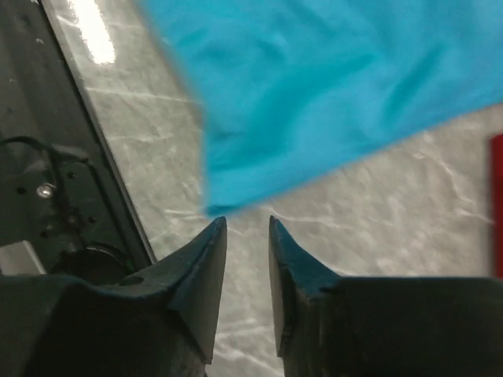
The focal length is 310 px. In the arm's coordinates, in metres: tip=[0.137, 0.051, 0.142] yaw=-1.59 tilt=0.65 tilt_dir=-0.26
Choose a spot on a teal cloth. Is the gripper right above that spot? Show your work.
Teal cloth: pixel (306, 86)
Where the gripper would land: (227, 171)
Offset right in the image ≈ 0.071 m
Offset up in the image ≈ 0.073 m
Image right, in the arm's axes = (cos(yaw), sin(yaw)) = (cos(-1.59), sin(-1.59)) = (-0.019, -1.000)
Image up, in the arm's axes = (-sin(yaw), cos(yaw)) = (1.000, -0.019)
Move = offset right × image right + offset up × image up = 0.071 × (-0.019, -1.000) + 0.073 × (1.000, -0.019) = (0.072, -0.072) m
New position = tip + move = (0.137, 0.051) + (0.072, -0.072) = (0.209, -0.021) m
Distance to move = √(0.072² + (-0.072)²) = 0.102 m
Lined up (within 0.02 m)? 0.102 ≥ 0.02, so no
